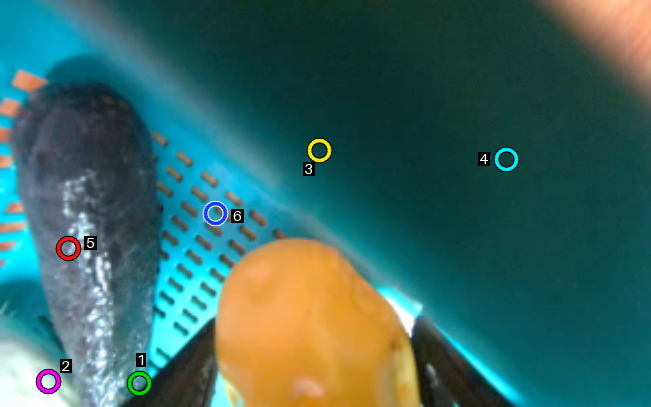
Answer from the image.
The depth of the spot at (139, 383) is 11.3 cm.
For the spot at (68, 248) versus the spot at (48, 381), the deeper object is the spot at (48, 381).
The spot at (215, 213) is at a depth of 11.6 cm.
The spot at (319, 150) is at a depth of 11.1 cm.
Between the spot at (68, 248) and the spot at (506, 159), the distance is 18.5 cm.
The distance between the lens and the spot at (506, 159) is 10.9 cm.
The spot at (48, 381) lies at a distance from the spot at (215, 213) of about 10.0 cm.
